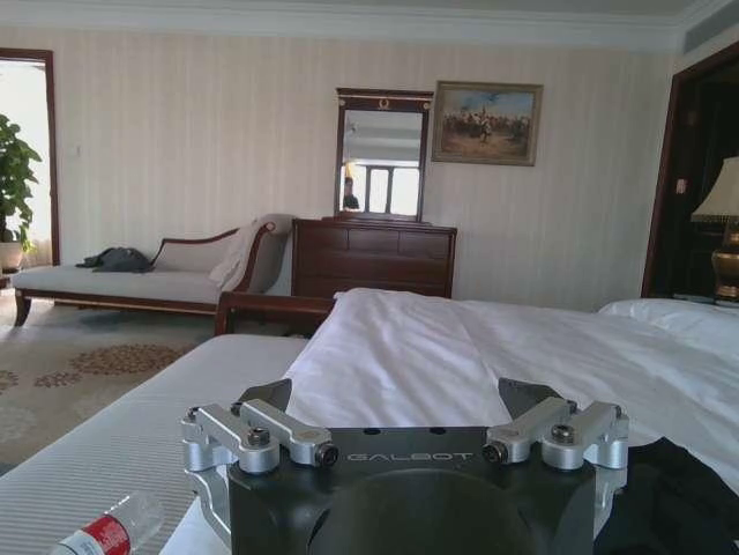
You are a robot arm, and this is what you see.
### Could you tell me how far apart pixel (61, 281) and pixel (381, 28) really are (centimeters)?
About 297.0 cm, straight-line.

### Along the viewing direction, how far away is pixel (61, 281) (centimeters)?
Roughly 312.9 cm.

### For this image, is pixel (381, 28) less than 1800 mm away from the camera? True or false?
false

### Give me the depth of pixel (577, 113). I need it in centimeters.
The depth is 347.4 cm.

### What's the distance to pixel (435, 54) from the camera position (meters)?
It's 3.472 m away.

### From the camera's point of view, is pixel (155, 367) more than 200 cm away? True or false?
true

